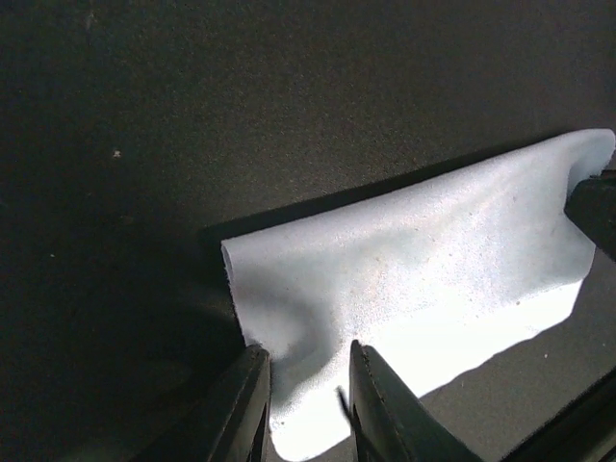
Please verify whether the lens is less than 4.7 cm from point [64, 434].
No.

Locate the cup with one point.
I can't tell, because I don't see any cup.

Report the depth value at the cloth seen at [423, 279]. Reply in plain English.
The camera depth at the cloth seen at [423, 279] is 11 cm.

